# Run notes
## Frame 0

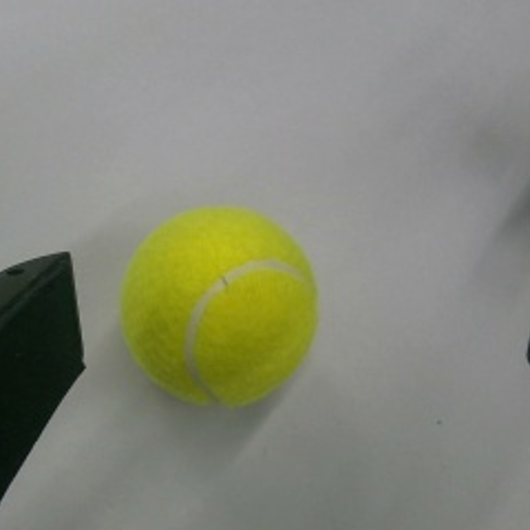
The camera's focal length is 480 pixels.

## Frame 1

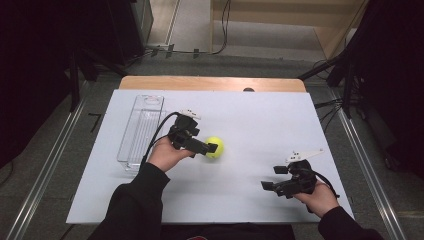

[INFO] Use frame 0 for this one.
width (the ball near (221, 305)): 6 cm
